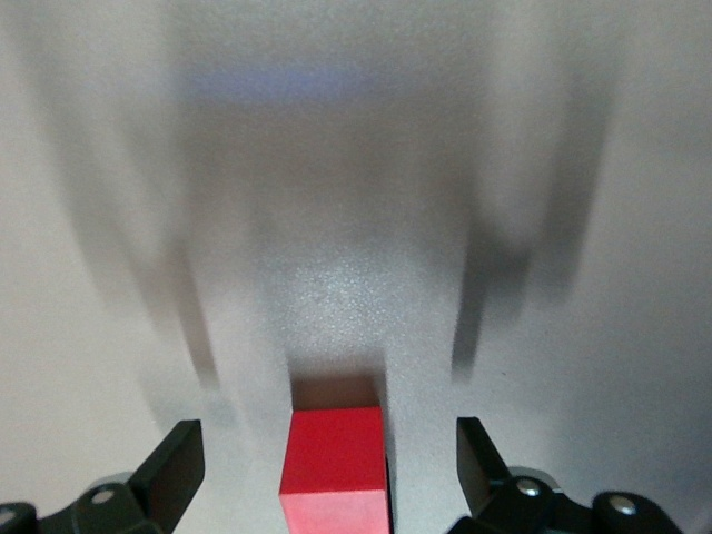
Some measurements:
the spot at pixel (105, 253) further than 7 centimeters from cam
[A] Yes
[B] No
[A] Yes
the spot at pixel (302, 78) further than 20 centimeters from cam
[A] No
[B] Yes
[A] No
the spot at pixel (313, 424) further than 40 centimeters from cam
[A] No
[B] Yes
[A] No
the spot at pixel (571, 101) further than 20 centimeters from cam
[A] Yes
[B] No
[B] No
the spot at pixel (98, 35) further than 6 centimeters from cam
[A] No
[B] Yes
[B] Yes
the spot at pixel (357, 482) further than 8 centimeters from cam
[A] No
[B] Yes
[B] Yes
